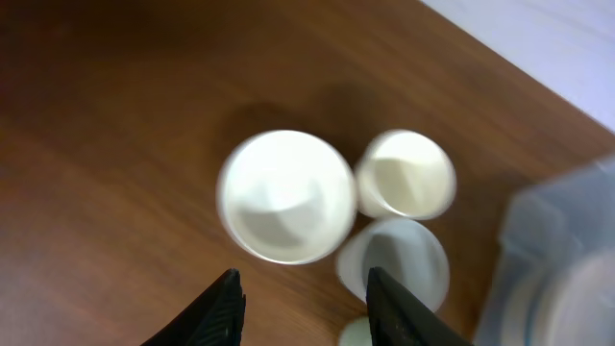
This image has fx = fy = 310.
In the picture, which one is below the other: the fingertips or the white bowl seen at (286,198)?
the fingertips
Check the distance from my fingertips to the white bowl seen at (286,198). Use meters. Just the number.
0.229
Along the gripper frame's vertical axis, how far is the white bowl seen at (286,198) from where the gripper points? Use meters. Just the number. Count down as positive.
0.093
